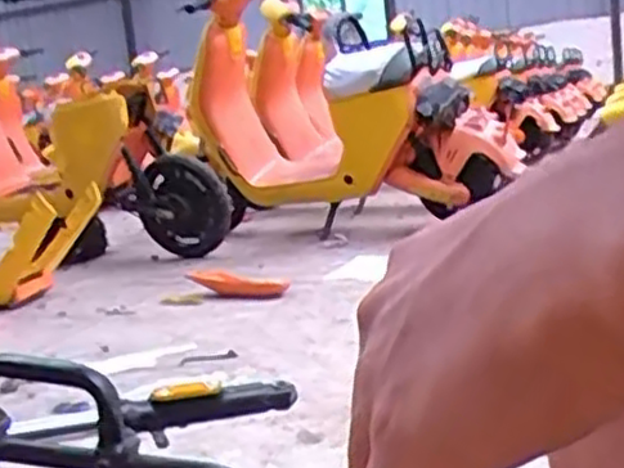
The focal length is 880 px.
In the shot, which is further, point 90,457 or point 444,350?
point 90,457

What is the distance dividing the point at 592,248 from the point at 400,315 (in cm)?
6.3

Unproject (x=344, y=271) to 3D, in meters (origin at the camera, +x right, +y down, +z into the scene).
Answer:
(0.100, 0.119, 2.742)

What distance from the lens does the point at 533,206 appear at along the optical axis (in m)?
0.177

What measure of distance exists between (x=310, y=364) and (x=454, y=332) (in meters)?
1.667

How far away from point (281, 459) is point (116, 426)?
2.352 ft

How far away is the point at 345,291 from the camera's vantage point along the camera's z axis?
98.85 inches

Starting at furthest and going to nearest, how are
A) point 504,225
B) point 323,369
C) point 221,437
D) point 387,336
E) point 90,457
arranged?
point 323,369 > point 221,437 > point 90,457 > point 387,336 > point 504,225

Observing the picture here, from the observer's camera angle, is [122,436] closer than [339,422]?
Yes

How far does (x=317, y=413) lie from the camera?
4.848ft

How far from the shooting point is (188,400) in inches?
36.66

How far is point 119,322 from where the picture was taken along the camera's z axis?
245.0cm

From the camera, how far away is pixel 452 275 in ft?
0.633

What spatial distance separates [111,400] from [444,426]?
1.645ft

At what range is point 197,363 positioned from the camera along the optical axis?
1.917m

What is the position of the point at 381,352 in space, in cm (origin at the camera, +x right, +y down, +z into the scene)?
(1.7, 2.9, 21.4)

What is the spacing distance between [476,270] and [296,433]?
1.278 meters

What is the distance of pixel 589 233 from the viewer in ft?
0.522

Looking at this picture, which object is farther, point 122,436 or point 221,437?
point 221,437

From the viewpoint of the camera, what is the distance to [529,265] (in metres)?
0.170

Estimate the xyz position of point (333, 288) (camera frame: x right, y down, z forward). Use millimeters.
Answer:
(64, 160, 2563)

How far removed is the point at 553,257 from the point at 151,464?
1.753 feet

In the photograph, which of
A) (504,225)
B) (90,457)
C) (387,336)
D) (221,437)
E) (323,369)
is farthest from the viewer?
(323,369)
